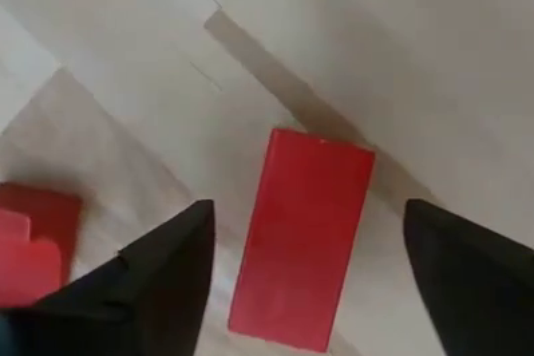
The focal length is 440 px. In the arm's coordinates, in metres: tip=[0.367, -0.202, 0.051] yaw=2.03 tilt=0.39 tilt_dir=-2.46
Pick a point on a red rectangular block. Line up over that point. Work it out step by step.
Red rectangular block: at (303, 237)
Spot straight below the gripper: (309, 213)
Gap right in the picture ≈ -0.001 m
Gap up in the picture ≈ -0.007 m
Picture right, in the arm's axes = (cos(yaw), sin(yaw)) = (cos(2.03), sin(2.03)) = (-0.443, 0.896)
Picture up, in the arm's axes = (-sin(yaw), cos(yaw)) = (-0.896, -0.443)
Move = gap right × picture right + gap up × picture up = -0.001 × (-0.443, 0.896) + (-0.007) × (-0.896, -0.443) = (0.007, 0.002) m
Goal = tip + move = (0.367, -0.202) + (0.007, 0.002) = (0.374, -0.200) m
Length of the move = √(0.007² + 0.002²) = 0.007 m
Lined up to begin with (within 0.02 m)? 0.007 < 0.02, so yes
